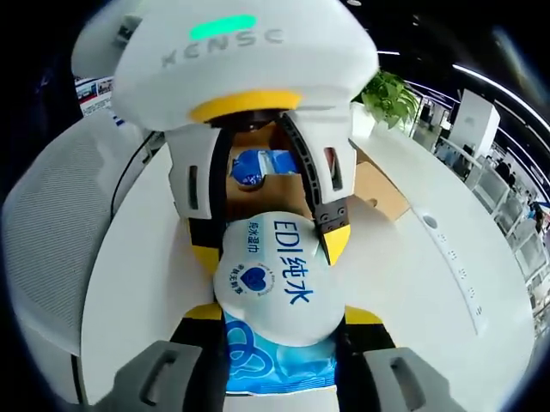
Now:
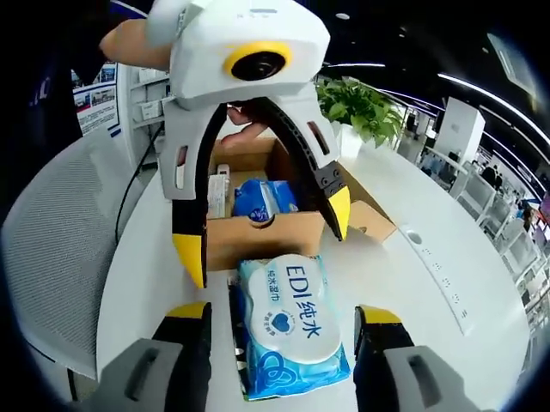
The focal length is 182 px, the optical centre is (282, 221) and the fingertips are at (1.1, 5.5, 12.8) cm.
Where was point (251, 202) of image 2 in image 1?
[246, 169]
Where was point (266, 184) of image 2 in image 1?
[266, 154]
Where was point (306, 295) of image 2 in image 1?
[295, 250]
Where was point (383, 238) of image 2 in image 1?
[396, 216]
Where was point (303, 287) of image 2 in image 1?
[293, 241]
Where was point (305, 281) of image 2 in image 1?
[296, 236]
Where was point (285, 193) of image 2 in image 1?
[285, 162]
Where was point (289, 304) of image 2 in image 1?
[270, 258]
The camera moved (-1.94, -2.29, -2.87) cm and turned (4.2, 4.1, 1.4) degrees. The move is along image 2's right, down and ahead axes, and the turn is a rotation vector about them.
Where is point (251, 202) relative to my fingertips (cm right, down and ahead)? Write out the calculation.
Same point in image 1: (246, 169)
Lens distortion: small
With the camera's turn undone = (246, 169) rotated by (-4.2, -4.1, -1.4) degrees = (232, 183)
Parallax in x = 232 - 251 = -19 px
Pixels from centre = 232 - 282 = -50 px
Depth = (focal length * move right - pixels from centre * move ahead) / parallax = (182 * (-1.94) - (-50) * (-2.87)) / (-19) = (-353.08 - 143.5) / (-19) = -496.58 / (-19) = 26.1 cm
Right of the camera: about -4.6 cm
Down from the camera: about -2.9 cm
From the fingertips = (right, down, depth) - fingertips = (-4.6, -2.9, 26.1) - (1.1, 5.5, 12.8) = (-5.7, -8.4, 13.3) cm
If I closed now, would that point be between the fingertips? no
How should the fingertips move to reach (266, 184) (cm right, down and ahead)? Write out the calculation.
Same point in image 1: (266, 154)
Lens distortion: too large to triangulate
Estimated depth: about 29.4 cm
Right of the camera = (x - centre x) * depth / focal length = (266 - 282) * 29.4 / 182 = -2.6 cm
Down from the camera = (y - centre y) * depth / focal length = (184 - 221) * 29.4 / 182 = -6.0 cm
From the fingertips = (right, down, depth) - fingertips = (-2.6, -6.0, 29.4) - (1.1, 5.5, 12.8) = (-3.7, -11.5, 16.6) cm
If I closed now, would that point be between the fingertips? no
